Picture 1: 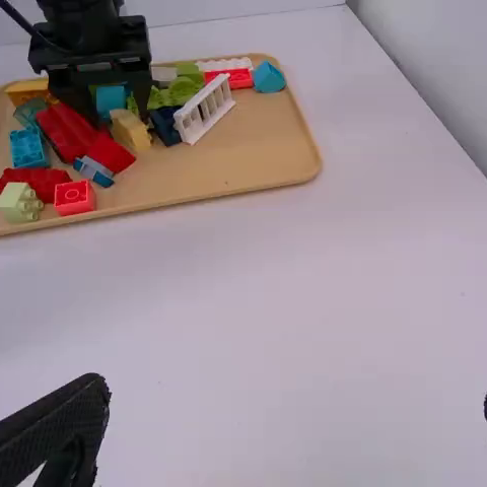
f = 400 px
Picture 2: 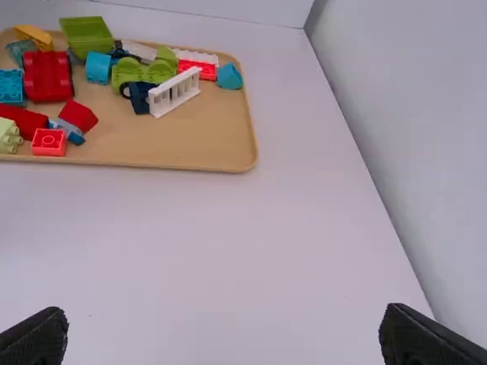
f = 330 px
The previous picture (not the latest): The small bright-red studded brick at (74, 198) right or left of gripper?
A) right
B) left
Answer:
B
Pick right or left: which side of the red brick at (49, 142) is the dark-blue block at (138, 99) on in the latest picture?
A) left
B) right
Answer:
B
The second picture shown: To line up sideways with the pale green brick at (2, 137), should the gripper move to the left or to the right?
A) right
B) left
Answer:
B
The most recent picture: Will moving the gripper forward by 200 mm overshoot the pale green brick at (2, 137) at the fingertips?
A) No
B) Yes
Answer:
A
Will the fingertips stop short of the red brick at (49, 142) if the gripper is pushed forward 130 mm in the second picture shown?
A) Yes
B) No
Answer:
A
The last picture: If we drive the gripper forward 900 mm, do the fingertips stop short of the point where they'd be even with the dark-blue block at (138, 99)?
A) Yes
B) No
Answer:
B
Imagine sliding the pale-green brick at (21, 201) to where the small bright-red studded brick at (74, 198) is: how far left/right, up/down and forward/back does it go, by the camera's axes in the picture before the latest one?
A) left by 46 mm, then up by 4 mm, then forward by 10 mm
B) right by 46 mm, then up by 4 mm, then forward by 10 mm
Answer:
B
